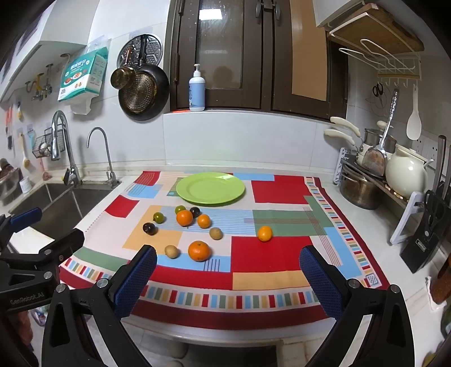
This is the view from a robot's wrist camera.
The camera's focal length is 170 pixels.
How wide is the small orange at (199, 251), for grasping purposes in centimetres? Leave out the unit.
4.1

Which of the smaller orange at (204, 222) and the round lime-green plate is at the front, depth-wise?
smaller orange

Depth-wise, the small orange at (199, 251) or the tan round fruit at (215, 232): which comes first?
small orange

Report the point-to-point distance between the tan round fruit at (215, 232) and the round lime-green plate at (205, 187). In centimetres, please. Leave out the unit.
23.7

